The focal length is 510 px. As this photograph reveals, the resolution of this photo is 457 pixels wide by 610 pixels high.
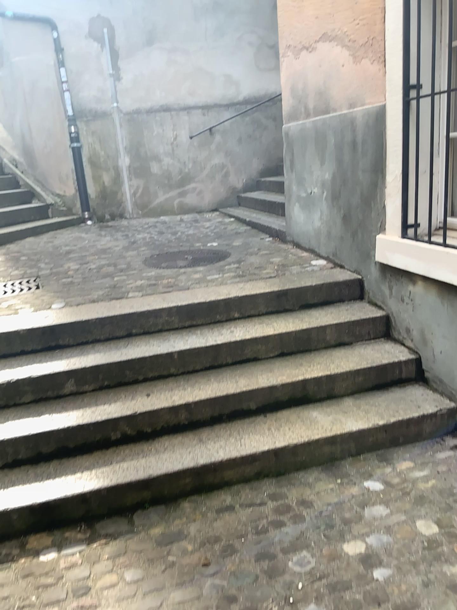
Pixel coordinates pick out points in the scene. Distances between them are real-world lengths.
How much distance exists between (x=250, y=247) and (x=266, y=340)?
54.0 inches

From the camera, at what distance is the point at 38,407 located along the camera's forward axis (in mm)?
2516

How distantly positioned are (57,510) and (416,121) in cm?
255

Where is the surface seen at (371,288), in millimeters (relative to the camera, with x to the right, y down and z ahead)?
(902, -62, 3193)

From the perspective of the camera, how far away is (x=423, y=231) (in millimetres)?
2764

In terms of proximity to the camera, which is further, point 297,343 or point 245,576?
point 297,343

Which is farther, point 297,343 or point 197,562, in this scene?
point 297,343

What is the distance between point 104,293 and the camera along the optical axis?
315cm

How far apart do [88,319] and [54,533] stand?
118cm

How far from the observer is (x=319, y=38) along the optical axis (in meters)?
3.38

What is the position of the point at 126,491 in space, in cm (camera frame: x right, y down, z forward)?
(-44, 83, 219)

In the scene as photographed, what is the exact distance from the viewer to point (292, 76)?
3873mm

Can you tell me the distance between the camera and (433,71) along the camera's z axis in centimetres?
258

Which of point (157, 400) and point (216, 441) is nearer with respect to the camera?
point (216, 441)

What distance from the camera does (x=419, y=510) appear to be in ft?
6.66

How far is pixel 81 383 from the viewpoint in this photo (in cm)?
265

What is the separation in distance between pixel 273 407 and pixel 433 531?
93 cm

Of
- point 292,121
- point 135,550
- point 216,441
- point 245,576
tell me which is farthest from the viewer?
point 292,121

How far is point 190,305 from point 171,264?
83cm

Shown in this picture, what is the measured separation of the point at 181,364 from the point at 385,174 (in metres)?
1.54

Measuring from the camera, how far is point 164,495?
2.22 metres

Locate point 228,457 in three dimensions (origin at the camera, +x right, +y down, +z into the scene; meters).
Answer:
(0.00, 0.72, 2.30)

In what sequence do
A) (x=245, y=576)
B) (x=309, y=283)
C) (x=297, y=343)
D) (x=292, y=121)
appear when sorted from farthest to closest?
(x=292, y=121)
(x=309, y=283)
(x=297, y=343)
(x=245, y=576)
